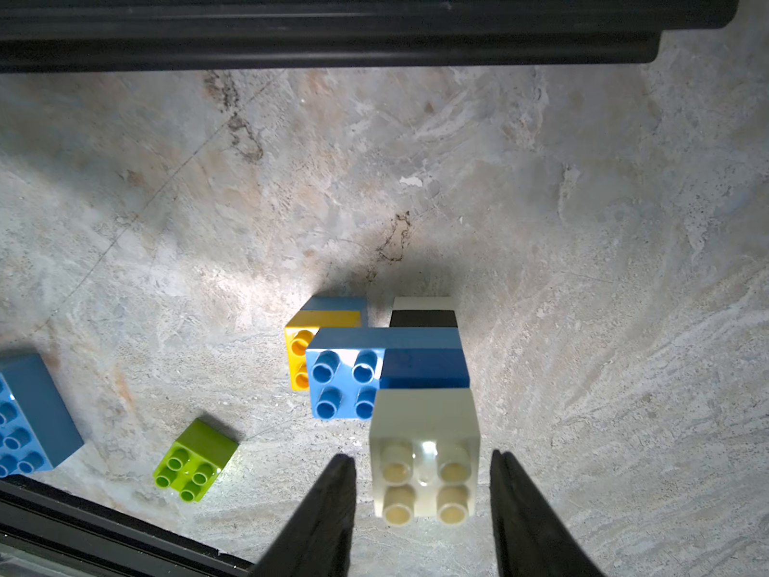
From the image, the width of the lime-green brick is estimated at 0.032 m.
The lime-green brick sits 0.200 m from the camera.
